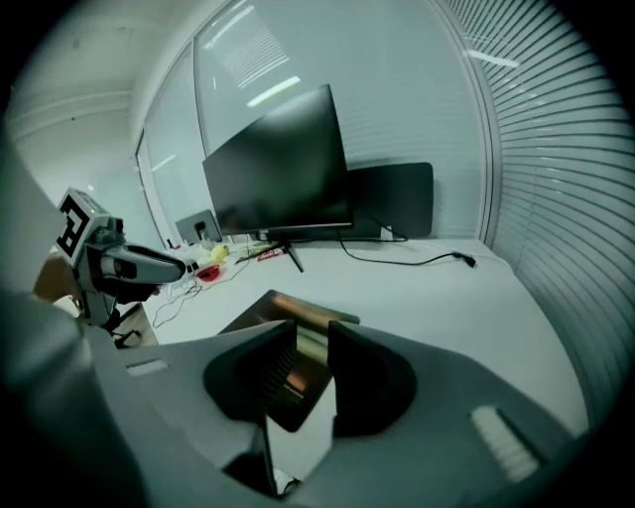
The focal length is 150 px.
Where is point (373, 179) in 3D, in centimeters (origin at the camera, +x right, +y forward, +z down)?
(16.7, 40.2, -21.4)

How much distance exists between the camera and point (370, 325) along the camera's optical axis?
0.735ft

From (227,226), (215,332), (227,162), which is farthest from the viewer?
(227,226)

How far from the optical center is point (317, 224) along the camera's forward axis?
0.390 m

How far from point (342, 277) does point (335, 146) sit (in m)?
0.303

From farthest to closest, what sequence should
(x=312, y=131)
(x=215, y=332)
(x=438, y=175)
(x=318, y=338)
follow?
(x=438, y=175), (x=312, y=131), (x=215, y=332), (x=318, y=338)

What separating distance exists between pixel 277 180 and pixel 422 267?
44.0 cm

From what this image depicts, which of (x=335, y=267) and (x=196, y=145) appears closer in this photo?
(x=335, y=267)

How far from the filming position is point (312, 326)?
0.244 metres

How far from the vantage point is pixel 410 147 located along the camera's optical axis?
35.2 cm

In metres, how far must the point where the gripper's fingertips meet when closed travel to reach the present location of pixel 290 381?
0.141

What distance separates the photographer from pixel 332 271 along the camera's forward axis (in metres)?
0.392

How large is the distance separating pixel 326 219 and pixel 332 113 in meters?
0.248

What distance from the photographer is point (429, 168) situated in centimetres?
32.3

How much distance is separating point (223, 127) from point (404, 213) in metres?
0.872

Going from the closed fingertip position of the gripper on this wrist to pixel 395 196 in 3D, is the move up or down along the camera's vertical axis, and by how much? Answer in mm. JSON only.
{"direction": "up", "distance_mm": 215}

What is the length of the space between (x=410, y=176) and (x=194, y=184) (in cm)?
116.8

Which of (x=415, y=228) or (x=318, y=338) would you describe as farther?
(x=415, y=228)

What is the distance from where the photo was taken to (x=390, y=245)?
45.2 centimetres

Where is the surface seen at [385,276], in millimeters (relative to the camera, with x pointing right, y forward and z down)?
(159, 328, 57)

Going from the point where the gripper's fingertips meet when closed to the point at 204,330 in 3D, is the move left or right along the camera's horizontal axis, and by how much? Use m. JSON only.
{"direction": "left", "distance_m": 0.247}

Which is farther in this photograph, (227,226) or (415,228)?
(227,226)

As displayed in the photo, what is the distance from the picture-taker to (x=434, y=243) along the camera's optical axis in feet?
1.335

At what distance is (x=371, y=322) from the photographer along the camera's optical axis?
0.228m

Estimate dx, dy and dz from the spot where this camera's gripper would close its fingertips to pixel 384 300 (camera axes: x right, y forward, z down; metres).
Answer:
(0.136, 0.159, 0.040)

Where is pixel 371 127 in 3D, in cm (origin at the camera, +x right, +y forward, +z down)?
(16.7, 36.6, -38.0)

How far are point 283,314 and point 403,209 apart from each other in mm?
429
